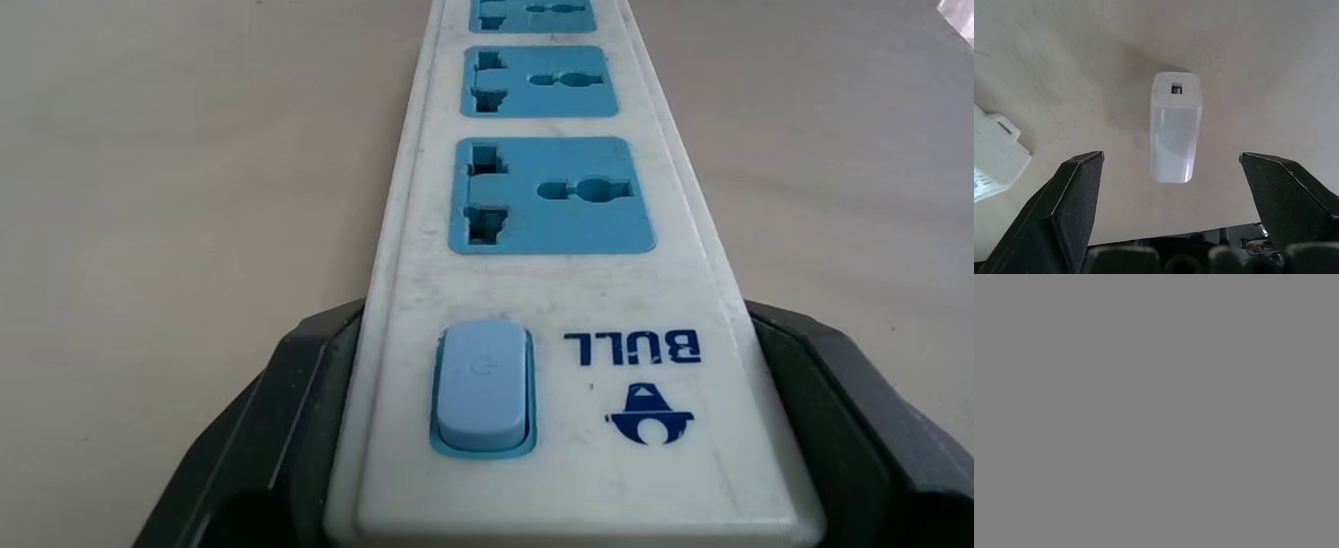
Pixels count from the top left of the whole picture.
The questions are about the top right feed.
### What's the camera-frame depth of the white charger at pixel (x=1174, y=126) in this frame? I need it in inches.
3.8 in

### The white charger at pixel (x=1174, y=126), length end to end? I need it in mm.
57 mm

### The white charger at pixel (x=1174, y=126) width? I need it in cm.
2.2 cm

